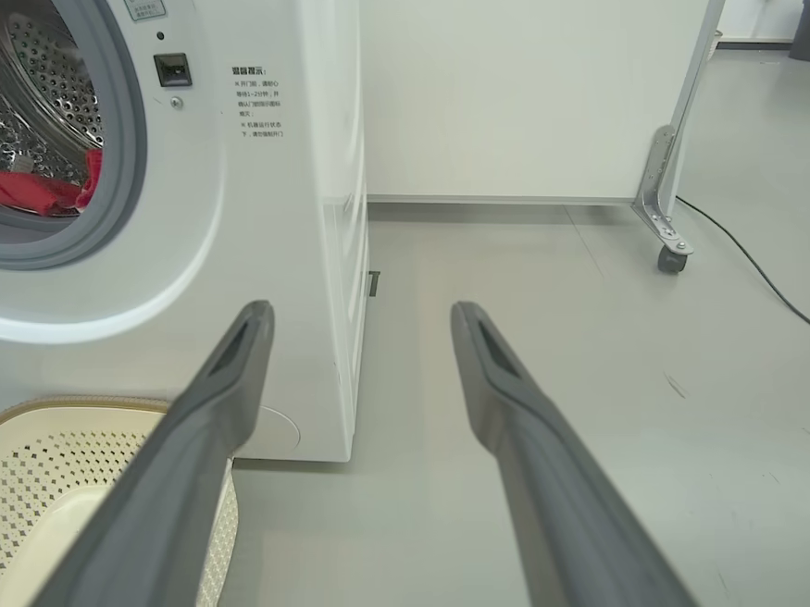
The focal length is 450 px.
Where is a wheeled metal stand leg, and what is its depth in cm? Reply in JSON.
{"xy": [646, 205], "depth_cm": 92.7}
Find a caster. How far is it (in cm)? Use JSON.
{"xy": [671, 261], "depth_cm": 82.8}
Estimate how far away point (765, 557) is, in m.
0.452
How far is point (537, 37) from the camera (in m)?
0.780
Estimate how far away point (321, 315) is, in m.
0.406
